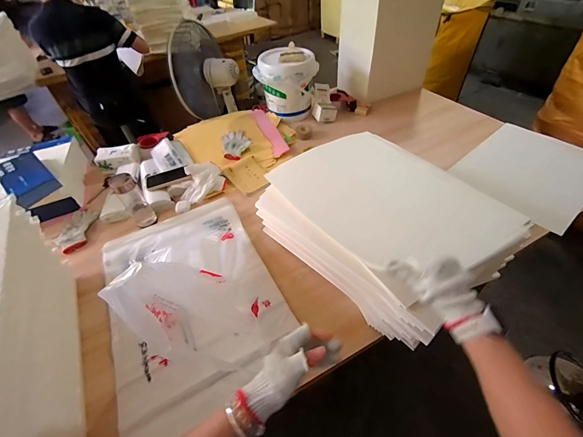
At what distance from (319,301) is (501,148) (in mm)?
955

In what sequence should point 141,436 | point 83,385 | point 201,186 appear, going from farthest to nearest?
1. point 201,186
2. point 83,385
3. point 141,436

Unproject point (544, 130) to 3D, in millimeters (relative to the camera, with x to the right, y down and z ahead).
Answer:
(1484, -518, 1654)

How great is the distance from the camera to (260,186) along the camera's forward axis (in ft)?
3.407

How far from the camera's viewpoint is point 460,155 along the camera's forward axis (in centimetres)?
108.0

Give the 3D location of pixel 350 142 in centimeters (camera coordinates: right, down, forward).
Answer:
(17.5, -22.7, 83.8)

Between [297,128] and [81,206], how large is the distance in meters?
0.887

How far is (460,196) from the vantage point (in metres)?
0.691

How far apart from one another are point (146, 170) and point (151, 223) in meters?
0.269

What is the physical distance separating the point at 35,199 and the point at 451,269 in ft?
3.735

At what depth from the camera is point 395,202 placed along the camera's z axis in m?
0.740

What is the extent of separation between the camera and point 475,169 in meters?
1.023

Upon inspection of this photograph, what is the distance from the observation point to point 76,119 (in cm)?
215.5

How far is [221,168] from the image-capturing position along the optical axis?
109.1 centimetres

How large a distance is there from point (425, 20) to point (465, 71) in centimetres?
105.0

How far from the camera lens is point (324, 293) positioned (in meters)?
0.729

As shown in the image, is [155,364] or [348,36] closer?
[155,364]

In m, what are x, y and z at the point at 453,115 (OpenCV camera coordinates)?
(0.721, -0.459, 1.261)

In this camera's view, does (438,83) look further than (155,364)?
Yes

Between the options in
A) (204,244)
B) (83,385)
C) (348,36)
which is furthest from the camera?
(348,36)

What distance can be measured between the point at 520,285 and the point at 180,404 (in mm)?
1618

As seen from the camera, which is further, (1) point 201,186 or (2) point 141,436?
(1) point 201,186

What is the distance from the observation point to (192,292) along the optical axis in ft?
2.332
